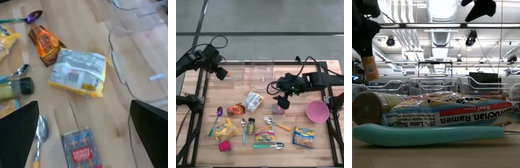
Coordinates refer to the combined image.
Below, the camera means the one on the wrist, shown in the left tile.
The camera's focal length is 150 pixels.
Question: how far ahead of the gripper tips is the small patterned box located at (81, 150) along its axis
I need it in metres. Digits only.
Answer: 0.134

